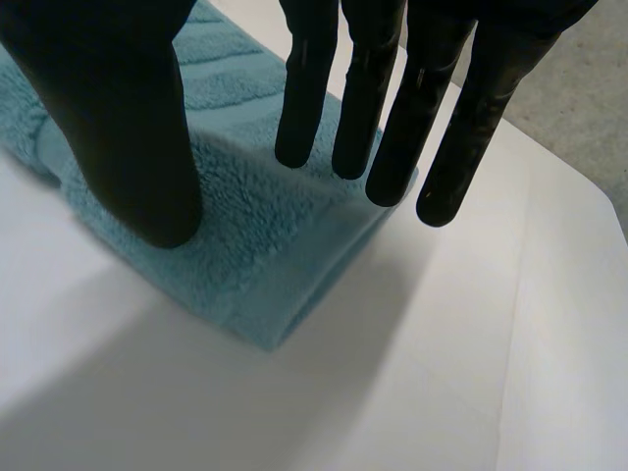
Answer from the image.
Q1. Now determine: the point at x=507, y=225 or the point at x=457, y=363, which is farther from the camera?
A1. the point at x=507, y=225

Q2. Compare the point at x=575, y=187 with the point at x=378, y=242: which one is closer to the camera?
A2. the point at x=378, y=242

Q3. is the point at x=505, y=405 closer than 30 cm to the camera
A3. yep

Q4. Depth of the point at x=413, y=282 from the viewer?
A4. roughly 18.8 cm

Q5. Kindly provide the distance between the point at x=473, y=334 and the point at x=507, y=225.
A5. roughly 13.3 cm

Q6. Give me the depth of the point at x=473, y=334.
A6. roughly 18.5 cm

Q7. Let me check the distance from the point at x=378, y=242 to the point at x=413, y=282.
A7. roughly 2.6 cm

